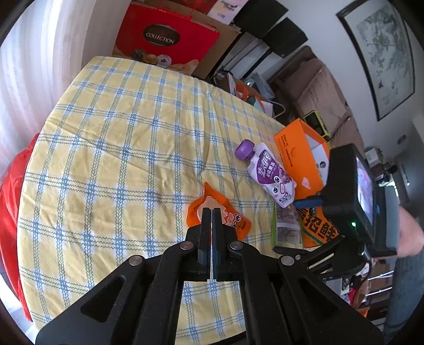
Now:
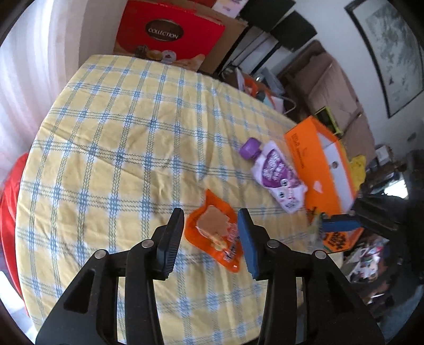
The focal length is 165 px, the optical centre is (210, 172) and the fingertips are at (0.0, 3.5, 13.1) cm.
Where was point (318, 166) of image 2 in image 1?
[306, 165]
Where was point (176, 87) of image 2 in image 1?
[175, 90]
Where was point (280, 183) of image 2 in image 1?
[273, 179]
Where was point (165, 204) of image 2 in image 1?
[168, 195]
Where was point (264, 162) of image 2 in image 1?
[258, 161]
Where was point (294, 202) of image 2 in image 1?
[286, 196]
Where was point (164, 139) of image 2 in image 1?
[166, 137]
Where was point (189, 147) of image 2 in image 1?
[188, 144]
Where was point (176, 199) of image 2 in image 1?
[177, 190]
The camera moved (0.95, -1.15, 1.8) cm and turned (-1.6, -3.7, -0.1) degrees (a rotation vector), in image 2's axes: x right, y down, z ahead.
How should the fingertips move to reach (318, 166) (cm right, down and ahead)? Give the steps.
Same point in image 1: (306, 165)
Lens distortion: too large to triangulate
Estimated depth ≈ 23.5 cm
Right of the camera ≈ 18.3 cm
Down from the camera ≈ -0.9 cm
From the fingertips = (right, down, depth) - fingertips = (18.3, -0.9, 23.5) - (0.0, 3.5, 13.1) = (18.3, -4.4, 10.4) cm
Between the fingers? no
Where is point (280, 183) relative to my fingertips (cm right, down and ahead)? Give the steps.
Same point in image 1: (273, 179)
Lens distortion: small
Without the rotation = (273, 179) rotated by (1.6, 3.7, 0.1) degrees = (285, 175)
Parallax in y = 175 - 183 = -8 px, too small to triangulate
Estimated depth ≈ 21.1 cm
Right of the camera ≈ 9.6 cm
Down from the camera ≈ 1.5 cm
From the fingertips = (right, down, depth) - fingertips = (9.6, 1.5, 21.1) - (0.0, 3.5, 13.1) = (9.6, -2.0, 8.0) cm
Between the fingers? no
